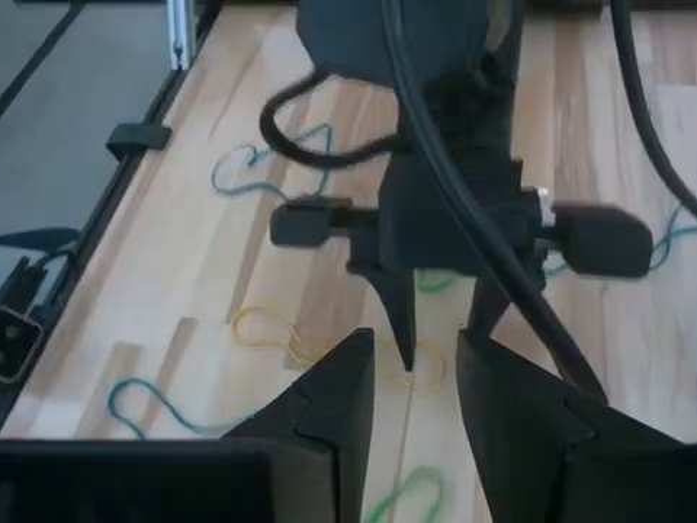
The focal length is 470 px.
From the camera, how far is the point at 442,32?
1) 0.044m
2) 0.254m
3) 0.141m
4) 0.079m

3

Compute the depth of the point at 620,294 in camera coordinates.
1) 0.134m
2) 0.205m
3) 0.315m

3

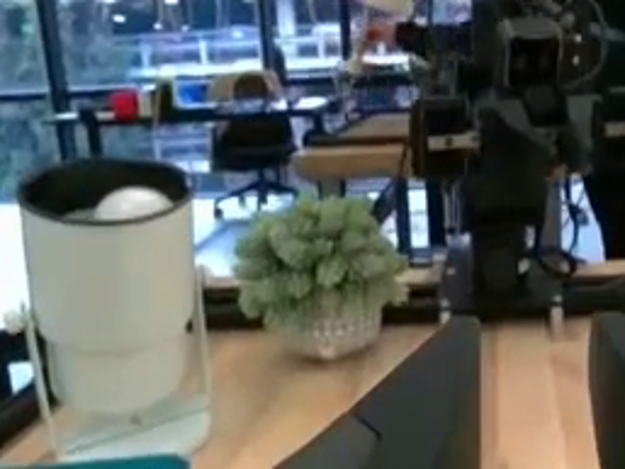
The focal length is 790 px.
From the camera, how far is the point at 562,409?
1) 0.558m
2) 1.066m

1

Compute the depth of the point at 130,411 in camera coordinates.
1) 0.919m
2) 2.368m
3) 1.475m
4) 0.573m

4

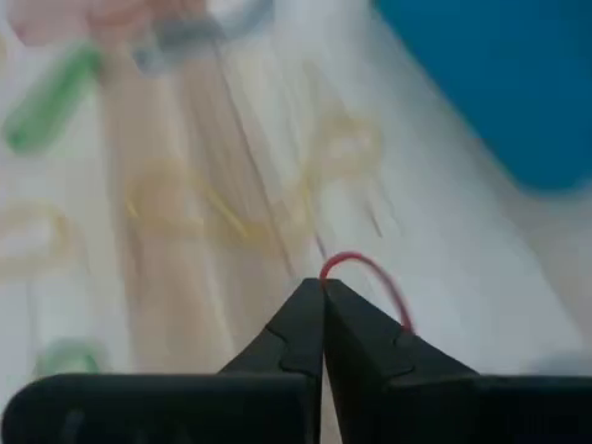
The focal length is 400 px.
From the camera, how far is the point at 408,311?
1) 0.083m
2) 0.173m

2

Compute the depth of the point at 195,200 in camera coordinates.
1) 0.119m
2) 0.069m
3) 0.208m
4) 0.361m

3

